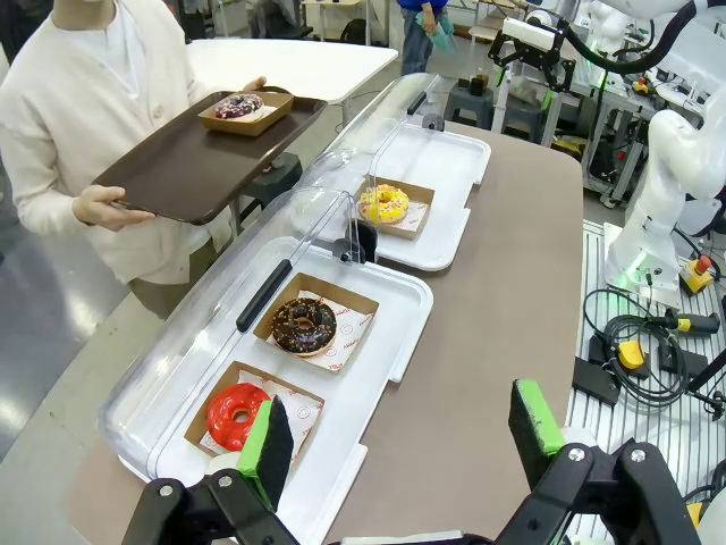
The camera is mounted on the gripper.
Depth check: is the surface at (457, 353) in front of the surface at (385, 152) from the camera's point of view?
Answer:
yes
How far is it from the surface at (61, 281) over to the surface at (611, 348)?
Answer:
93.9in
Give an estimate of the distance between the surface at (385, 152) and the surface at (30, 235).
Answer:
98.5in
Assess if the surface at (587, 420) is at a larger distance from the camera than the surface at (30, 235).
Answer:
no
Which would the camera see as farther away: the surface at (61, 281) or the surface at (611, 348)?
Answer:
the surface at (61, 281)
